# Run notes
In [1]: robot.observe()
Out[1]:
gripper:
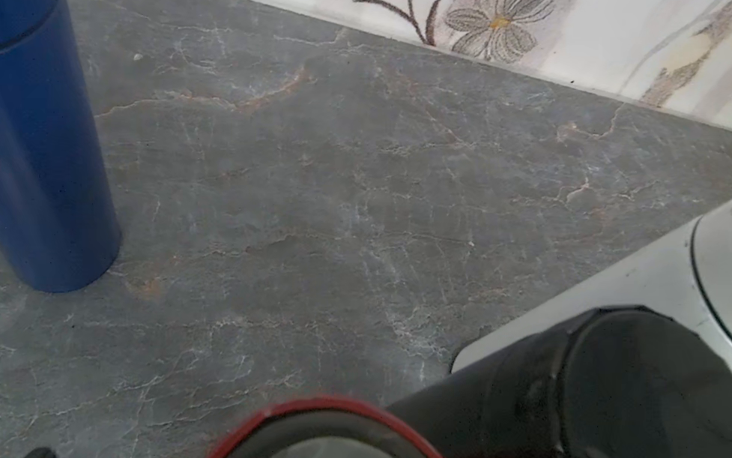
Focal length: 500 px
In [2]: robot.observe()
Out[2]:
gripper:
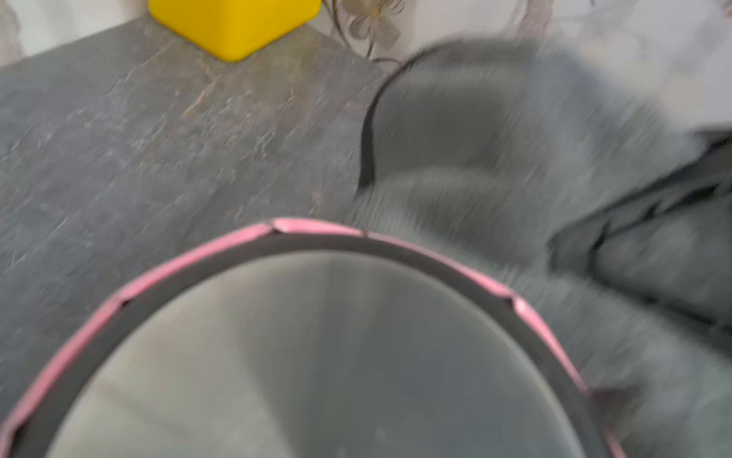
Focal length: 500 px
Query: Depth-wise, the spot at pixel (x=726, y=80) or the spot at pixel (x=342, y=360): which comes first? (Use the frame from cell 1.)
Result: spot at pixel (x=342, y=360)
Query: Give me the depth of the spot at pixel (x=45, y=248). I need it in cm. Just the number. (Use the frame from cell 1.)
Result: 24
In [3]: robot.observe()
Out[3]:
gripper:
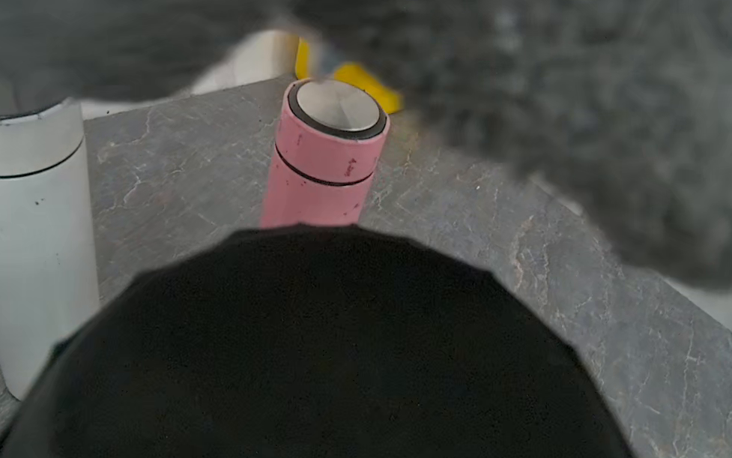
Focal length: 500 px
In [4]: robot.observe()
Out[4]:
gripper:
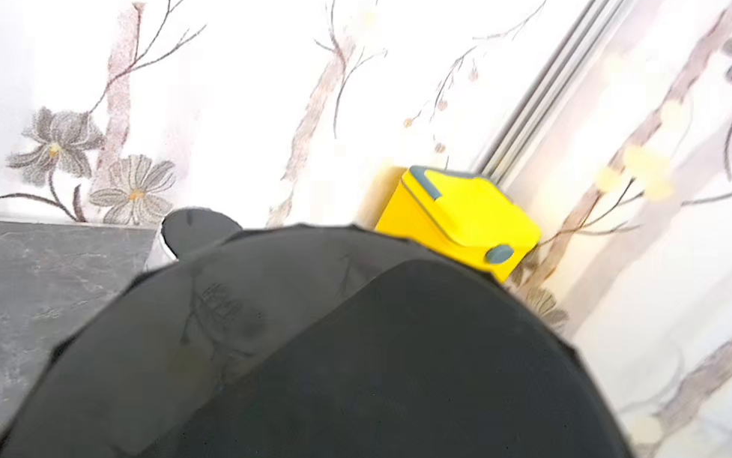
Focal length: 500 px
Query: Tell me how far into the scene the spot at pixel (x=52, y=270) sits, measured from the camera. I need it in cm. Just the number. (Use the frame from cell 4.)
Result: 50
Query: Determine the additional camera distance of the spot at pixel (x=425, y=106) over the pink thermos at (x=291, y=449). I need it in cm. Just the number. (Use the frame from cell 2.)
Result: 9
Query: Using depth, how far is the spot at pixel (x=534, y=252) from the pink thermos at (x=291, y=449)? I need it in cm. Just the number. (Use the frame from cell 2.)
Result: 9
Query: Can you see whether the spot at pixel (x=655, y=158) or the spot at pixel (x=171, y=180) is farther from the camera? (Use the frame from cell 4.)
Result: spot at pixel (x=655, y=158)
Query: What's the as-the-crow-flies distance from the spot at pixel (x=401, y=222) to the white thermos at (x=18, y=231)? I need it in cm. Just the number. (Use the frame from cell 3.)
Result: 41
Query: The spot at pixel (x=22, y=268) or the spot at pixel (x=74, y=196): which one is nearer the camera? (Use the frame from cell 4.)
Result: spot at pixel (x=22, y=268)
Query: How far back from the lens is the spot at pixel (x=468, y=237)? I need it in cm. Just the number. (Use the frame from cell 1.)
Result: 41
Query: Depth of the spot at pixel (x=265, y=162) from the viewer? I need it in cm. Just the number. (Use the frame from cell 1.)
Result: 37
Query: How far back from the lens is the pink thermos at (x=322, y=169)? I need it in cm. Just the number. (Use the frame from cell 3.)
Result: 26
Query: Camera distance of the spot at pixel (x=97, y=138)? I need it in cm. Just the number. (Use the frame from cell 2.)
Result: 46
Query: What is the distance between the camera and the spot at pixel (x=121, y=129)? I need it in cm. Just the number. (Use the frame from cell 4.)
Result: 56
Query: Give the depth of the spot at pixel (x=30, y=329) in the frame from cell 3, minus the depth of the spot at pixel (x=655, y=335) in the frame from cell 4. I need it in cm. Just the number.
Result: -48
